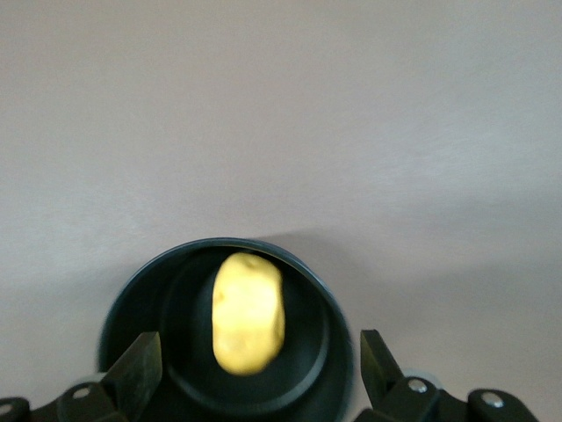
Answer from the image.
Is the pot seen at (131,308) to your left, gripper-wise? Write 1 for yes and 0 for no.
1
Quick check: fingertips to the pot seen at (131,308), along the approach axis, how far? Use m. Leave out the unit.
0.089
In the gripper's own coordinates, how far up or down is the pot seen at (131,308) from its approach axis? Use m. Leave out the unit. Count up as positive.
-0.022
